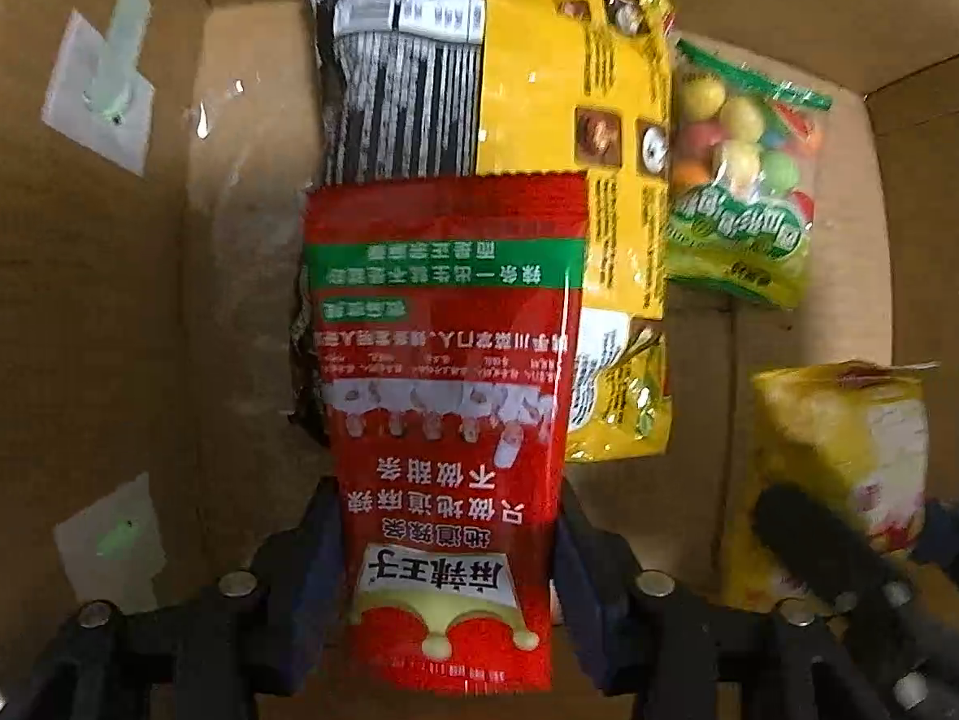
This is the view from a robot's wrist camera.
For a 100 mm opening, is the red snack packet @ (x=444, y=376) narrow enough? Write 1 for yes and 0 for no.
1
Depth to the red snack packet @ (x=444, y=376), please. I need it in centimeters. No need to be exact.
About 9 cm.
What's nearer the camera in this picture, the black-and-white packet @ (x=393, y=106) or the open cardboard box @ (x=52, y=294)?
The open cardboard box.
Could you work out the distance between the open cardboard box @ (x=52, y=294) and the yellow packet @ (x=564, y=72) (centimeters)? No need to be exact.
About 14 cm.
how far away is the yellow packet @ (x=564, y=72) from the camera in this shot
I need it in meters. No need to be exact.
About 0.12 m.
